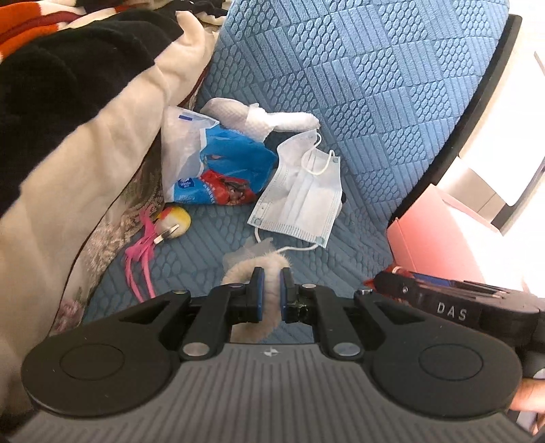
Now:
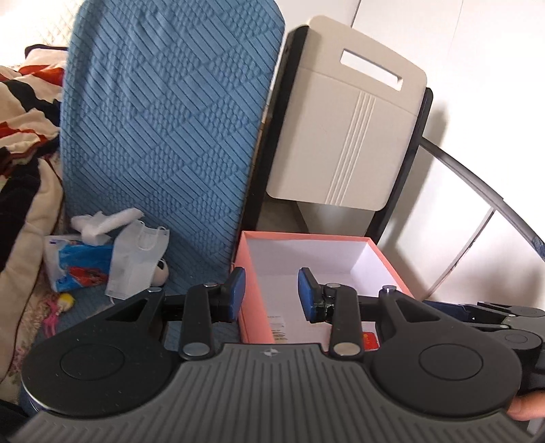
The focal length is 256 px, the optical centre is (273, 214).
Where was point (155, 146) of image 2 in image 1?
[380, 47]
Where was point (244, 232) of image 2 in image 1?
[431, 186]
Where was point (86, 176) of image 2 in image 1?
[262, 48]
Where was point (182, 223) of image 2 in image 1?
[364, 153]
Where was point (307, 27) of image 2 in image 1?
[520, 20]
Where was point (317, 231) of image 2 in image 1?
hidden
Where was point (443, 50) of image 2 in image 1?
out of view
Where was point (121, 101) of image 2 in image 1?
out of view
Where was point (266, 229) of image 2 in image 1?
hidden
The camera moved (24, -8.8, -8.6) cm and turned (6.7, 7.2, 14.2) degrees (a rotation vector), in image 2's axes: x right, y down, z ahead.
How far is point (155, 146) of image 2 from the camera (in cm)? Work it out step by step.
Same point in image 1: (380, 47)
Lens distortion: too large to triangulate
Estimated depth ≈ 37.3 cm
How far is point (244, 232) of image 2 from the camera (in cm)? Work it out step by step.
Same point in image 1: (431, 186)
Lens distortion: too large to triangulate
Estimated depth ≈ 45.7 cm
